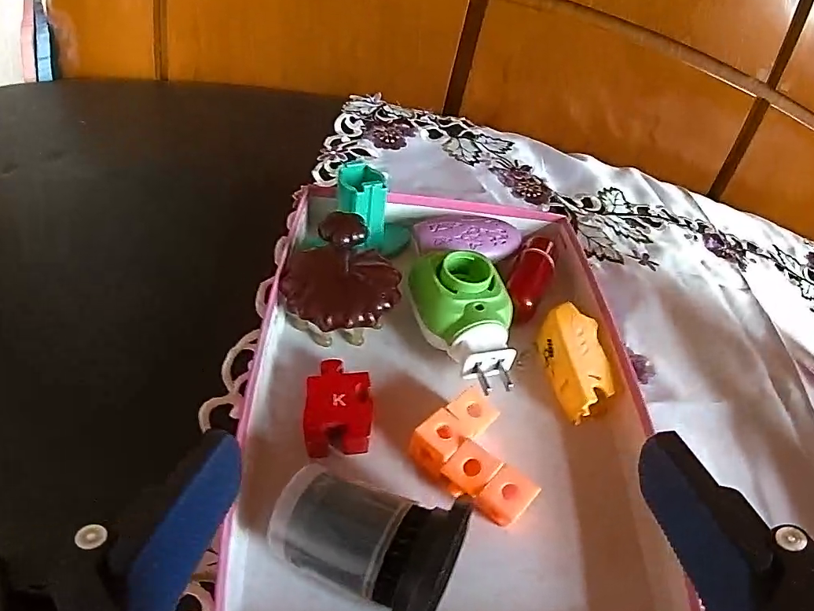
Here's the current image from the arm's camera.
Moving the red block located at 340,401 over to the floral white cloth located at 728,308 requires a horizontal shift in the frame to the right.
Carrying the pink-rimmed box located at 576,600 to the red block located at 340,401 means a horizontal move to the left in the frame.
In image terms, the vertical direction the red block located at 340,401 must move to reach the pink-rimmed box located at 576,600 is down.
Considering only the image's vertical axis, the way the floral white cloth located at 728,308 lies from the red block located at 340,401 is up.
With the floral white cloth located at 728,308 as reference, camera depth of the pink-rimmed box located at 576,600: closer.
